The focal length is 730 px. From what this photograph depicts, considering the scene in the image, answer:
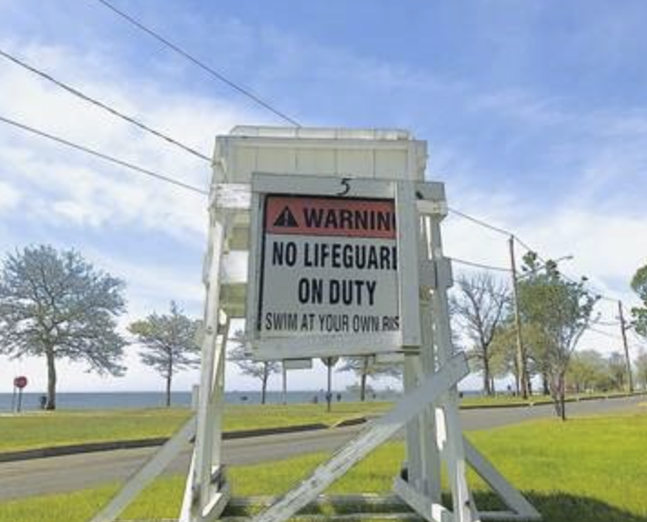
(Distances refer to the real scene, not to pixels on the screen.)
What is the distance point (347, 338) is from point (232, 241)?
1.90m

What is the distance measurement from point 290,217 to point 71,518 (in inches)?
144

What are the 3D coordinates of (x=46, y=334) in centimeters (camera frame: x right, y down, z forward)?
(-1622, 429, 4306)

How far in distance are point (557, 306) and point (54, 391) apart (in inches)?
1176

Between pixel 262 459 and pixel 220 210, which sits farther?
pixel 262 459

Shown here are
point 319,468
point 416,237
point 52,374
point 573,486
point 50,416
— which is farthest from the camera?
point 52,374

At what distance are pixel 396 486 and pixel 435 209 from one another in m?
2.42

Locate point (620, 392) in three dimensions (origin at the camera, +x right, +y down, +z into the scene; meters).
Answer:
(30.75, 13.61, 76.12)

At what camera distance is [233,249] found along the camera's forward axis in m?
5.91

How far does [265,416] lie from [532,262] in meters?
12.4

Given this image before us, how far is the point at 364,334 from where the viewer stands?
4.34 meters

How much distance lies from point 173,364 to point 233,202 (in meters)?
56.3

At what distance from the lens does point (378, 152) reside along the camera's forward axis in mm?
5113

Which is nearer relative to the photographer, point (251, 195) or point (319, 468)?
point (319, 468)

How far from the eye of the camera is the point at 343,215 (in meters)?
4.54

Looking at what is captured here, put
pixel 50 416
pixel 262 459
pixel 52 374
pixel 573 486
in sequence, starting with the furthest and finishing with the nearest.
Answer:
1. pixel 52 374
2. pixel 50 416
3. pixel 262 459
4. pixel 573 486

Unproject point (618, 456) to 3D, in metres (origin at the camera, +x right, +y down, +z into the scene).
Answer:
(4.05, 2.68, 10.09)

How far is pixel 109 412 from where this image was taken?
38781mm

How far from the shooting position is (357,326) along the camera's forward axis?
437 centimetres

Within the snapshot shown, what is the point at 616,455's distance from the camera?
403 inches

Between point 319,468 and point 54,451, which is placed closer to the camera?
point 319,468

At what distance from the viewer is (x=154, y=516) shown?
243 inches

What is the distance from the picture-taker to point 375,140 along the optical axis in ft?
16.8
